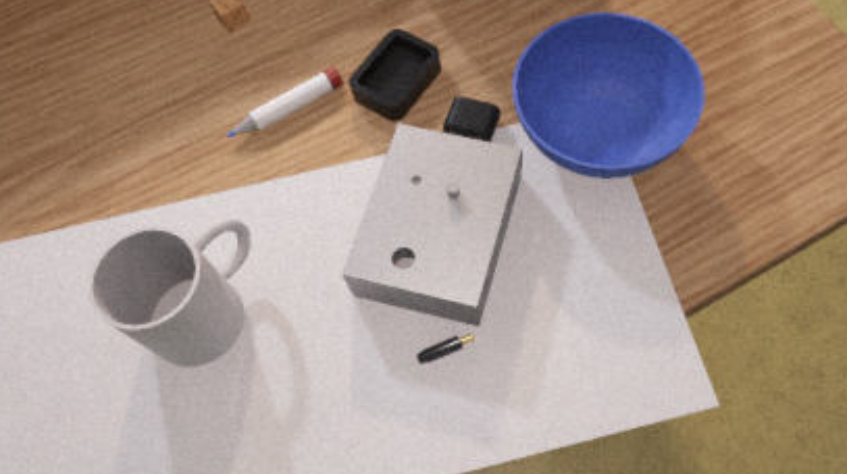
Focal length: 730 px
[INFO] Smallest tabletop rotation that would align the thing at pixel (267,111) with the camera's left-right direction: 32 deg
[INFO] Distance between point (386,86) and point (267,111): 103 mm
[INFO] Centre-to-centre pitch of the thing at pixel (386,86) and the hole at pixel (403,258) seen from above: 191 mm
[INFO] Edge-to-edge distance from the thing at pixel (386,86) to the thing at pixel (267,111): 10 mm
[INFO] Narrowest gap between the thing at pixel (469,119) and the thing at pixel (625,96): 24 mm
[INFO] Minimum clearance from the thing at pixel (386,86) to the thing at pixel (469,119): 33 mm
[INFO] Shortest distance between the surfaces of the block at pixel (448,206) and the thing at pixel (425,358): 8 mm
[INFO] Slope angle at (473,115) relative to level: 0 deg
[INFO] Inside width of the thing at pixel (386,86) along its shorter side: 39 mm
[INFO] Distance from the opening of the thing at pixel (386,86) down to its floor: 13 mm
